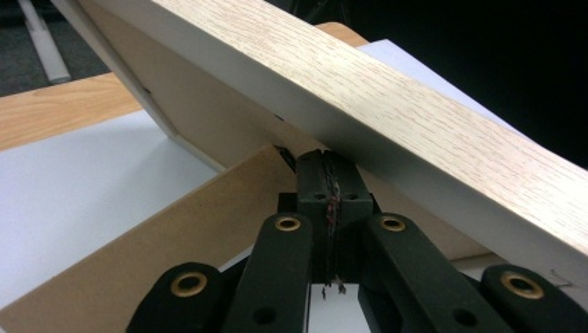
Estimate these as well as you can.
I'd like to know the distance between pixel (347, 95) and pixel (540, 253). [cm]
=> The distance is about 6.8cm.
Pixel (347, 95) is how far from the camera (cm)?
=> 8.3cm from the camera.
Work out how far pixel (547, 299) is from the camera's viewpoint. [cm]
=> That's 5.2cm.
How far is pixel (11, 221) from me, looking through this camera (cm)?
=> Depth: 22.1cm.
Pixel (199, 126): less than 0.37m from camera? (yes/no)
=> Yes.
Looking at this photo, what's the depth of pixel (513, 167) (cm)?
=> That's 7.9cm.
